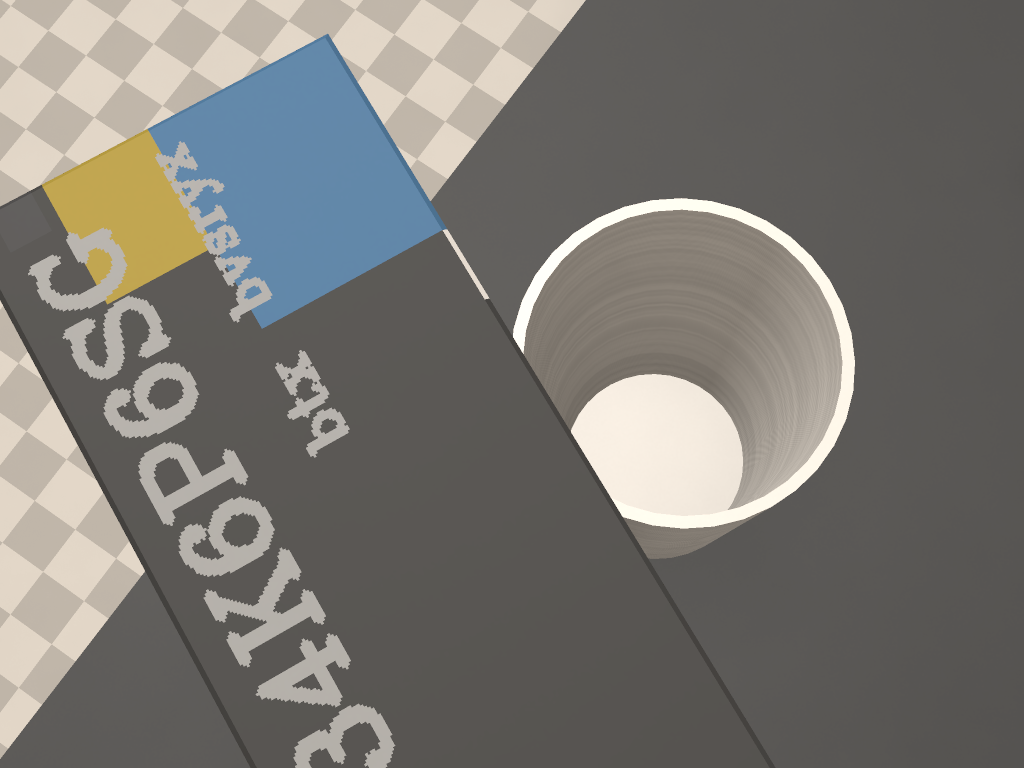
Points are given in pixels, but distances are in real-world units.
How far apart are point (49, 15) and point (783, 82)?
2.536 feet

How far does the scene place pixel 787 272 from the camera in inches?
18.55

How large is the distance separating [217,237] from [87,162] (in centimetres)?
2.3

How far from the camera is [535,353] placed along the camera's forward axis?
477mm

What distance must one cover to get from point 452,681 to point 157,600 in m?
0.312

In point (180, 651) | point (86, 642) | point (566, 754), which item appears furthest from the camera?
point (86, 642)

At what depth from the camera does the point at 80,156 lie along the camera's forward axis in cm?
121.8

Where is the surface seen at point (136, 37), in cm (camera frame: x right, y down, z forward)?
(-24.5, -22.7, 124.0)

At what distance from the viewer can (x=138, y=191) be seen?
0.896 feet

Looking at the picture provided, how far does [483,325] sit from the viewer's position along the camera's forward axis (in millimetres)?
267

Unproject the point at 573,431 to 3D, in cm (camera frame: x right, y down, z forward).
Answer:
(1.8, 1.4, 55.9)

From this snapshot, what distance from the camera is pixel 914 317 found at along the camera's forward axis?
1.875ft

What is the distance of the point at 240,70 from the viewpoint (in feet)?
4.045

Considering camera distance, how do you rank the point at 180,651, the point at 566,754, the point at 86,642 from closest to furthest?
the point at 566,754 → the point at 180,651 → the point at 86,642

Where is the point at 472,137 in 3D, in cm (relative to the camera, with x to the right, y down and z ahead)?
(-2.5, -15.8, 121.9)

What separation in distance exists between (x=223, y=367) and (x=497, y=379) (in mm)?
38

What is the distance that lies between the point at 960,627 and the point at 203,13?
833 millimetres

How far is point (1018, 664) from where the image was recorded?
0.543 metres

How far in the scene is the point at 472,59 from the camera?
4.047 ft

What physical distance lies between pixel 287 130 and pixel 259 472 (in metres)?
0.051

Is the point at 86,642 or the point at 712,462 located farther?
the point at 86,642

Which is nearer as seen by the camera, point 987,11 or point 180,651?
point 180,651

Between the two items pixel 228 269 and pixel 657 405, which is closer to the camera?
pixel 228 269
